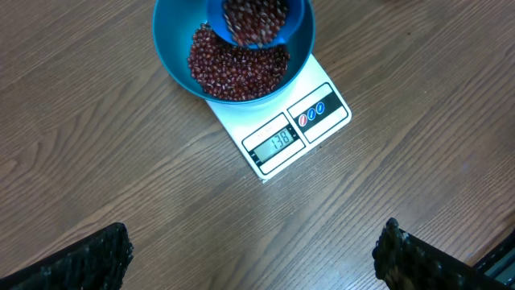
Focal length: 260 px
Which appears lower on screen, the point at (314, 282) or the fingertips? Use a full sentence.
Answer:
In the picture, the point at (314, 282) appears lower than the fingertips.
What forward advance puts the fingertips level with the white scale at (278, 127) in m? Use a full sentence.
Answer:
The approach-axis offset between the TCP and the white scale is 0.250 metres.
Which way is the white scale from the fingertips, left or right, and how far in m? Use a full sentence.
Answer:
Measured sideways from the fingers, the position of the white scale is 0.025 metres right.
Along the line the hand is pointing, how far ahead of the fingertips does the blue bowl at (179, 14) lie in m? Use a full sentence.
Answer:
Projected onto the approach axis, the distance from the fingertips to the blue bowl at (179, 14) comes to 0.268 metres.
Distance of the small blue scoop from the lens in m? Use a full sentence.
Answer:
In camera coordinates, the small blue scoop has a depth of 0.256 metres.
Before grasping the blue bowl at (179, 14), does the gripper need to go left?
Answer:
Yes.
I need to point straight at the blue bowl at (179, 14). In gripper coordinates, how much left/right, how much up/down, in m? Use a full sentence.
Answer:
To center the blue bowl at (179, 14) on the tool axis, the gripper moves 0.092 metres left and 0.076 metres up.
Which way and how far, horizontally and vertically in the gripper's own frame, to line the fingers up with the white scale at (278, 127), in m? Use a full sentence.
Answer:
The in-plane displacement from the gripper axis to the white scale at (278, 127) amounts to 0.025 metres right and 0.059 metres down.
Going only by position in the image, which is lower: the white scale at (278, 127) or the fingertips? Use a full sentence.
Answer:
The fingertips are lower in the image.
